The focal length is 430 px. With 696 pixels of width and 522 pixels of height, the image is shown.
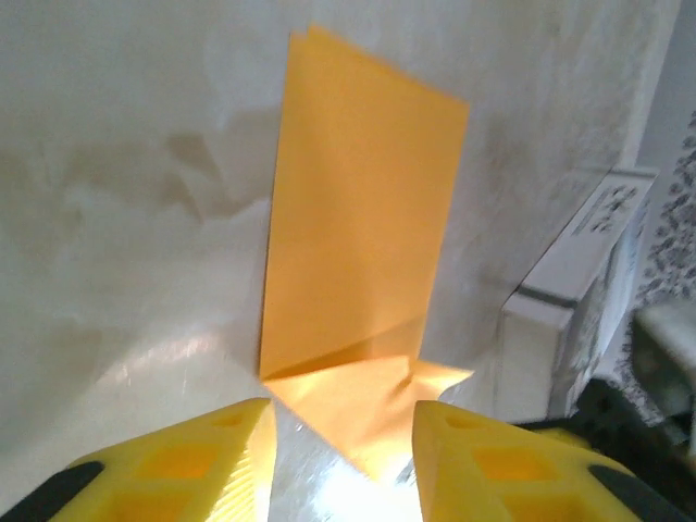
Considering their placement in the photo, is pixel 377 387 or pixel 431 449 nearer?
pixel 431 449

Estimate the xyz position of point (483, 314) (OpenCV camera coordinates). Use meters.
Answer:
(0.089, 0.031, 0.267)

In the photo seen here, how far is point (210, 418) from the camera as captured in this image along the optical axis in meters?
0.08

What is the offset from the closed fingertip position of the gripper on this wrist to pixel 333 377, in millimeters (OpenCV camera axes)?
(-4, 7, 64)

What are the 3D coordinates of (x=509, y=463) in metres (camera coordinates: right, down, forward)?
(0.028, 0.034, 0.071)

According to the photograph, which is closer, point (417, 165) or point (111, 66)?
point (111, 66)

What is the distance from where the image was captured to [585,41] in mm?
279

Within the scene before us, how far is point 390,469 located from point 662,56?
0.55 meters

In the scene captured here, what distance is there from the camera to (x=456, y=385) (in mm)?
263

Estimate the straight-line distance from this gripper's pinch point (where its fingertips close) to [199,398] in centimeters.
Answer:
4.7

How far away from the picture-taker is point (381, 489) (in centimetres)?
22.1

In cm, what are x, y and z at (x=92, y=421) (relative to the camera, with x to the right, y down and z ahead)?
(-5.7, 3.6, 9.7)

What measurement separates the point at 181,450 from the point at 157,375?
0.133 ft

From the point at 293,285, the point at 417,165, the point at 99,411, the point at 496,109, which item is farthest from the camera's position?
the point at 496,109

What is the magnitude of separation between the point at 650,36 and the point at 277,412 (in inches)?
19.82

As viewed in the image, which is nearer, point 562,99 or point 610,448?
point 610,448

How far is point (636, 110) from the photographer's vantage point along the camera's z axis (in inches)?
17.94

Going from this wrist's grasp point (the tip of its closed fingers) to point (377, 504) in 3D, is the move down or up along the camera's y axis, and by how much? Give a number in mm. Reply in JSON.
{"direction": "down", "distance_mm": 92}

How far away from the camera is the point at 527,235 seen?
0.956 feet

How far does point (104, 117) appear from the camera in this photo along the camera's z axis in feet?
0.27

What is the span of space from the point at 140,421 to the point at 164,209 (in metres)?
0.05

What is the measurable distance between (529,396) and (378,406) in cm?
17.9

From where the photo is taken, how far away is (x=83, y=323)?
90 mm

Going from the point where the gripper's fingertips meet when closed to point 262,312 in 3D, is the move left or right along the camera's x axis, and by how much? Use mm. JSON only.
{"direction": "left", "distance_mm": 24}

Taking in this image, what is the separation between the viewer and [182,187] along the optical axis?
0.323ft

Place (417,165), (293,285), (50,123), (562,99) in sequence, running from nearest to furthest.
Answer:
(50,123) → (293,285) → (417,165) → (562,99)

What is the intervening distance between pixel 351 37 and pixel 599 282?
28.5 centimetres
